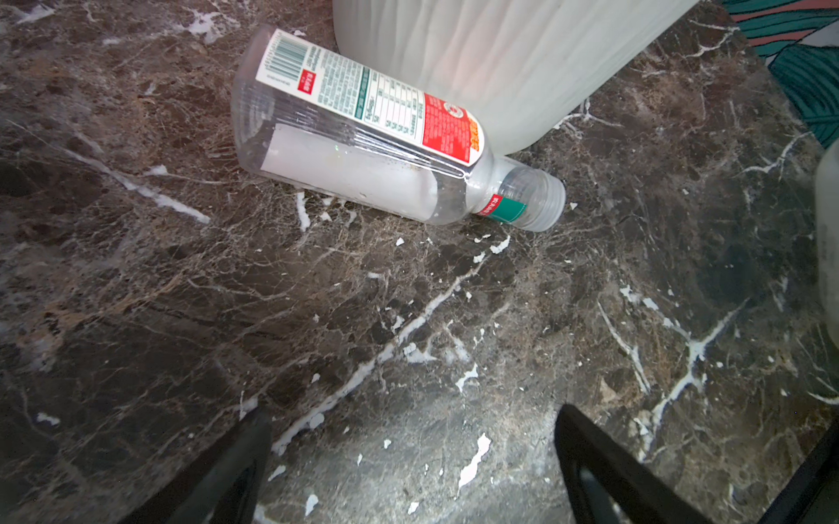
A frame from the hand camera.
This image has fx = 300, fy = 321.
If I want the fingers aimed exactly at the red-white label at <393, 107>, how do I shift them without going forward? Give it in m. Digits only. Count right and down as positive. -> (-0.01, -0.08)
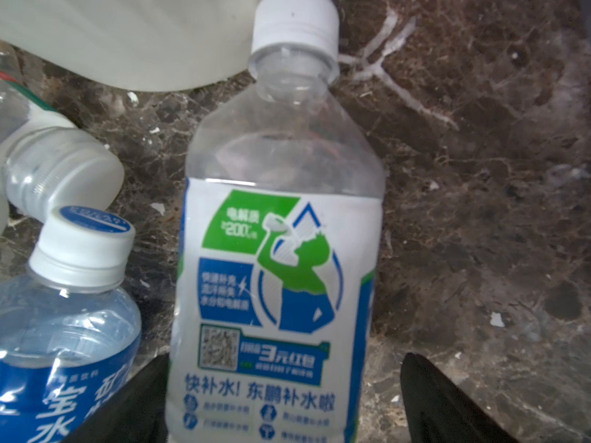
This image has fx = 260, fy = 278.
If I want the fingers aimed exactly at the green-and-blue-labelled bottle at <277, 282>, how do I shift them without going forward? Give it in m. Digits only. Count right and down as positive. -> (+0.00, -0.05)
